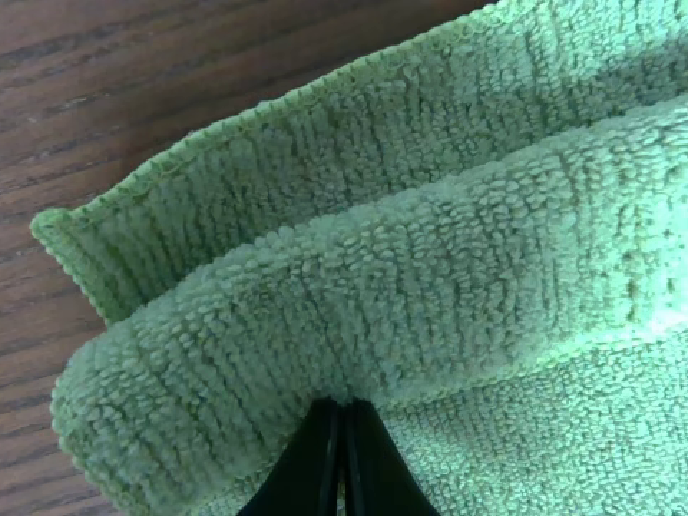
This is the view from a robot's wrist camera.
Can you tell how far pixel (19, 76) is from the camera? 0.092 meters, roughly.
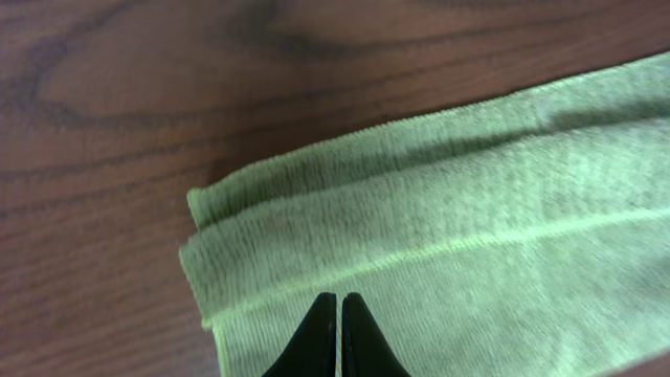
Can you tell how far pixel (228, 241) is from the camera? 0.139 meters, roughly.
